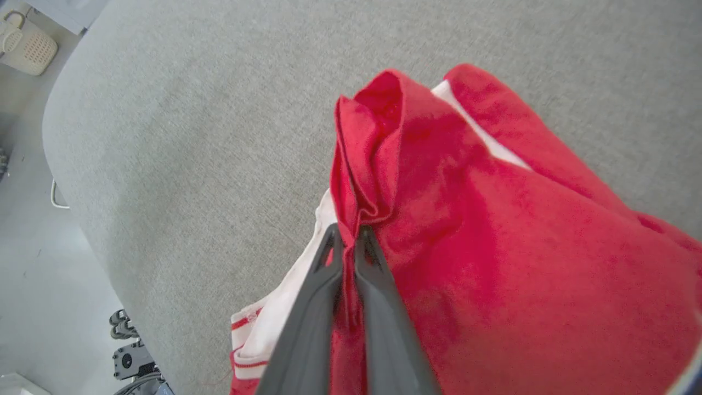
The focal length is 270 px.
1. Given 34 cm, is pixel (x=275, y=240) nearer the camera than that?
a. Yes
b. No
a.
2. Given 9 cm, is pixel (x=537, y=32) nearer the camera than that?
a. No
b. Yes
a.
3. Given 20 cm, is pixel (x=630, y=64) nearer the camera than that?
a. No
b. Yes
b.
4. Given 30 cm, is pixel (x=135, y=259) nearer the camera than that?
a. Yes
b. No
a.
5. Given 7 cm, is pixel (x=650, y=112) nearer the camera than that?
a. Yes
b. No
b.
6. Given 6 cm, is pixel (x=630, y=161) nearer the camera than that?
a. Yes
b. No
b.
